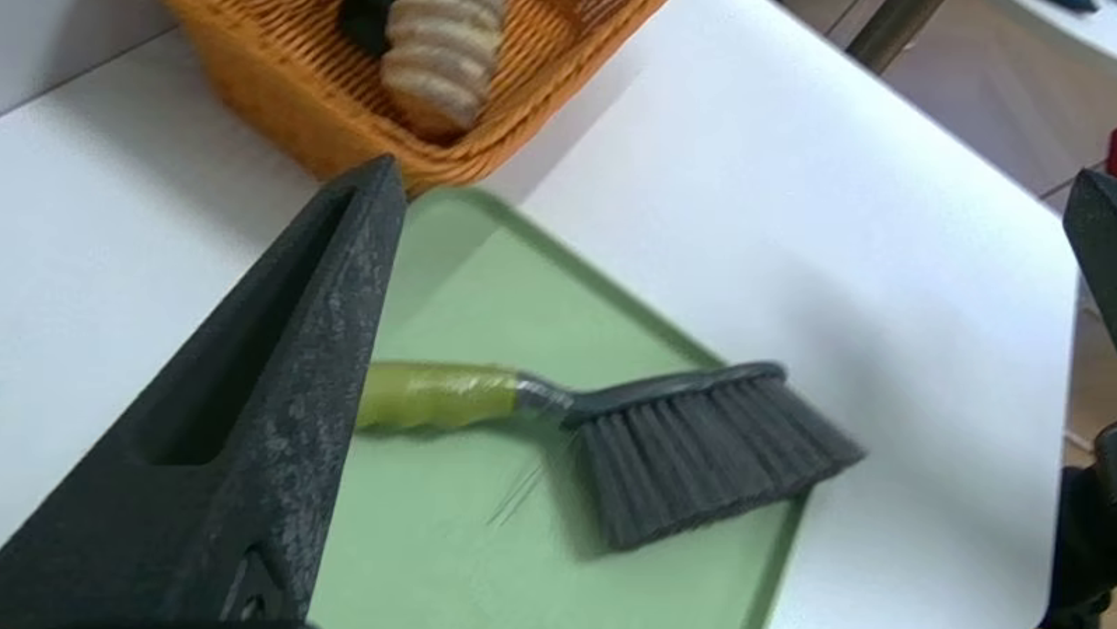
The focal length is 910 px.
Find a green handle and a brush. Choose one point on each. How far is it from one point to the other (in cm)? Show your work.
Green handle: pixel (419, 392), depth ~ 40.2 cm
Brush: pixel (704, 441), depth ~ 43.3 cm
Offset across the image ~ 13.2 cm
Depth offset = 43.3 - 40.2 = 3.1 cm
Straight-line distance = sqrt(offset across the image**2 + depth offset**2) = sqrt(13.2**2 + 3.1**2) = 13.6 cm
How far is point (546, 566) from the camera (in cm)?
40.7
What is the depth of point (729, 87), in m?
0.70
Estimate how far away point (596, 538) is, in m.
0.42
